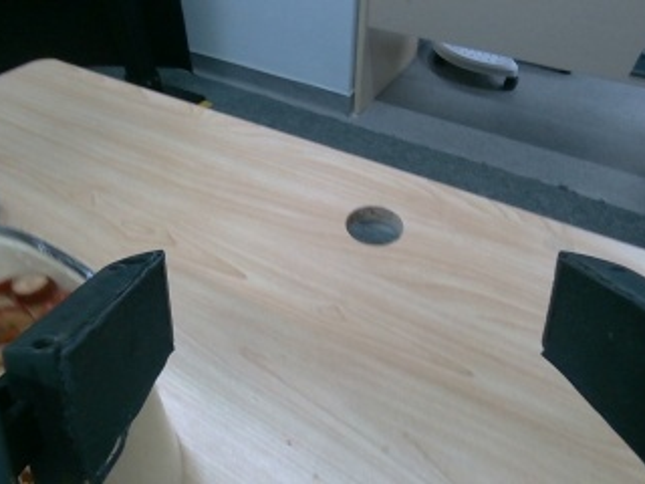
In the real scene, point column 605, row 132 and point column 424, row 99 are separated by 0.67 m, point to point.
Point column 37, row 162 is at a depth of 0.44 m.
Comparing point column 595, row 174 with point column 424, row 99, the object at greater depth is point column 424, row 99.
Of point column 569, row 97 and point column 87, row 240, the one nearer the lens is point column 87, row 240.
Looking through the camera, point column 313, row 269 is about 0.35 m away.
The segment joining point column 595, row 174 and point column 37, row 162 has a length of 1.55 m.
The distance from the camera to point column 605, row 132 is 1.60 m.
